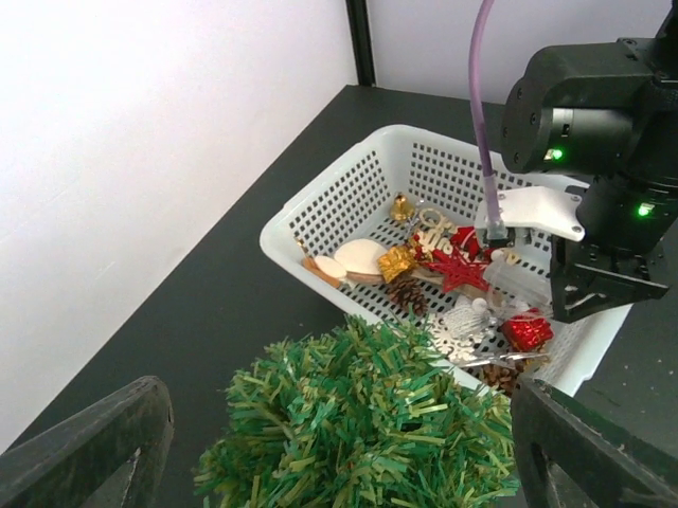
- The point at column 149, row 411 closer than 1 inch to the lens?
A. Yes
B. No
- B.
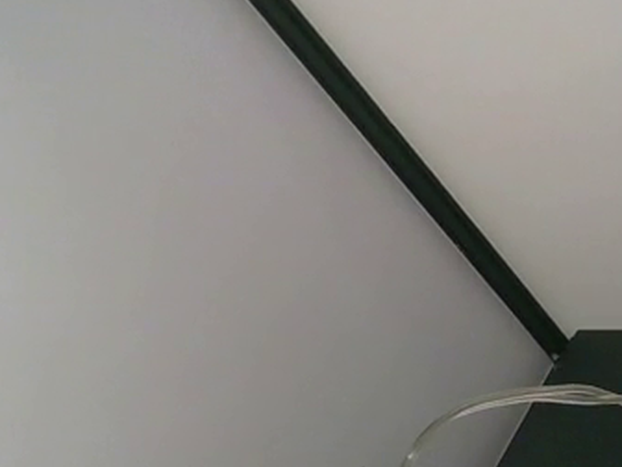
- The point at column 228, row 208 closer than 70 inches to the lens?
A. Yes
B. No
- A.
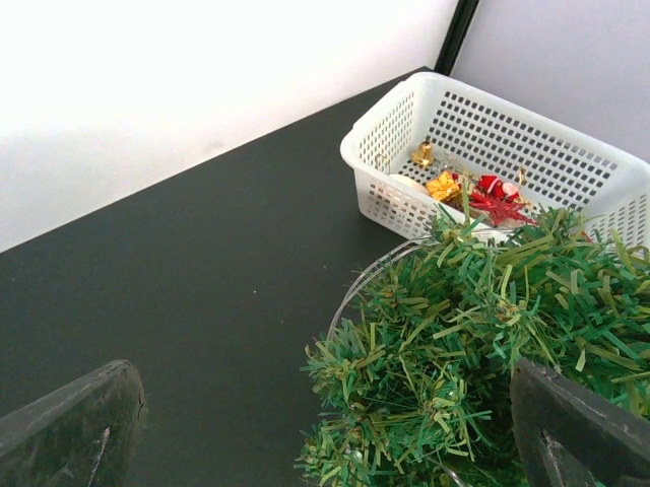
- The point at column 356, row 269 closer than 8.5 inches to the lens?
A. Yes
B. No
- B.
